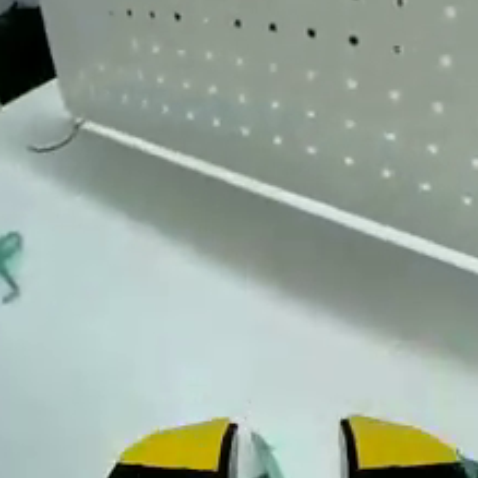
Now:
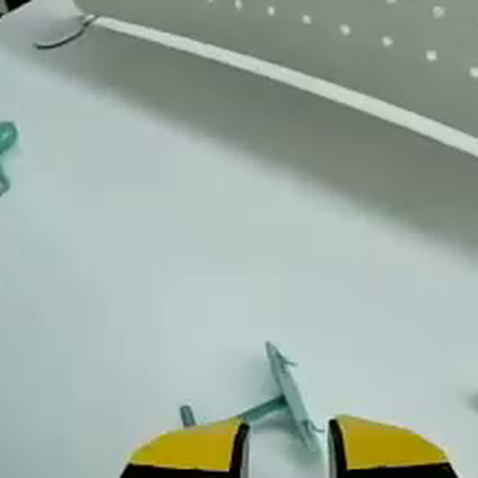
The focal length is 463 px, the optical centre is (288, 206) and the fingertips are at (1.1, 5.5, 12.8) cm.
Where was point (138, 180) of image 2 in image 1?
[134, 290]
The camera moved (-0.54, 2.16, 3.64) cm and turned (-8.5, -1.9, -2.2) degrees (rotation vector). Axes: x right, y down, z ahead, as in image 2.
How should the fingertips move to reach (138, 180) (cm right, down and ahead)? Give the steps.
Match in image 1: (134, 290)
Lens distortion: too large to triangulate
Depth ≈ 23.5 cm
Right of the camera ≈ -7.9 cm
Down from the camera ≈ -1.4 cm
Offset = (right, down, depth) - fingertips = (-7.9, -1.4, 23.5) - (1.1, 5.5, 12.8) = (-9.0, -6.9, 10.7) cm
Between the fingers? no
